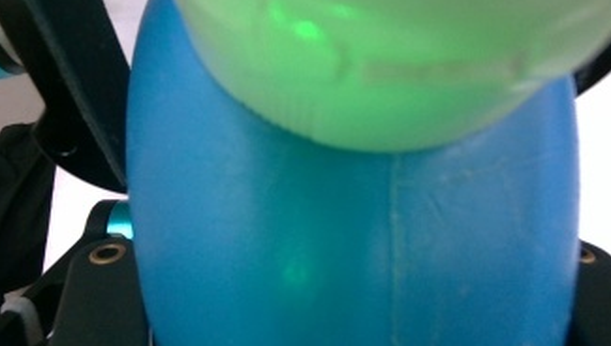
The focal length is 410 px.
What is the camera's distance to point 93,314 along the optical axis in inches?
2.36

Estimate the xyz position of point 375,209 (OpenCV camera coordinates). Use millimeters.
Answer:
(8, 4, 52)

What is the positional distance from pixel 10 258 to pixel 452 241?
43.2 cm

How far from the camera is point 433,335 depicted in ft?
0.18

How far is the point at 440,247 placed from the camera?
0.176 ft

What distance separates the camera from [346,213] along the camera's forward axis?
51 millimetres

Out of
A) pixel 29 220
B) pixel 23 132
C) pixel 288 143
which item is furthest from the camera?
pixel 23 132

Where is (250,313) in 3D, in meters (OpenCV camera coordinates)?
(-0.007, 0.018, 0.052)

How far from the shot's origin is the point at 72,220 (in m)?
0.25

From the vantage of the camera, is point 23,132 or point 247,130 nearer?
point 247,130

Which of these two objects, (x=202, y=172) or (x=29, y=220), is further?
(x=29, y=220)

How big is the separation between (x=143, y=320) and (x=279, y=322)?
2.3 cm

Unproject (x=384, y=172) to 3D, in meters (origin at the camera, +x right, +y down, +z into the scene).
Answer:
(0.010, 0.000, 0.052)

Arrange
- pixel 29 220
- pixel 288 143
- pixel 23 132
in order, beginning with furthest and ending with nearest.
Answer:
pixel 23 132
pixel 29 220
pixel 288 143

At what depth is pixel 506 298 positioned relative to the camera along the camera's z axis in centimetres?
5.6

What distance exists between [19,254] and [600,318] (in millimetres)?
436

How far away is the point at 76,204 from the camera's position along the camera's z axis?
25.3cm

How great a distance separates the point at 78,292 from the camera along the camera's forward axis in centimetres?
6.3

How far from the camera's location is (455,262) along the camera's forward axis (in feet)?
0.18

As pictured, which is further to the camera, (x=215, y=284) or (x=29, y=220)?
(x=29, y=220)
